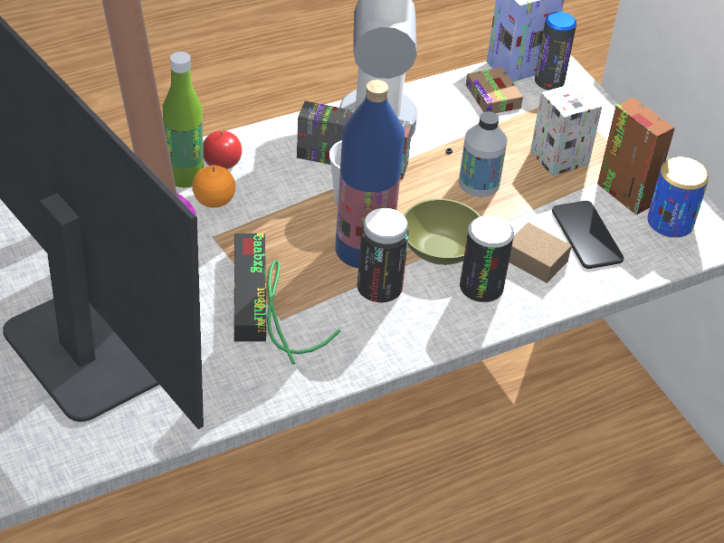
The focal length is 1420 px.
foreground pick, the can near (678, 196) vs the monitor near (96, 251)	The monitor
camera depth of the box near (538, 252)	2.13 m
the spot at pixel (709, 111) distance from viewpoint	2.44 m
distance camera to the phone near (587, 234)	2.20 m
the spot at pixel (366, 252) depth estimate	2.02 m
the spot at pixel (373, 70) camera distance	2.23 m
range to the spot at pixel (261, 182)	2.25 m
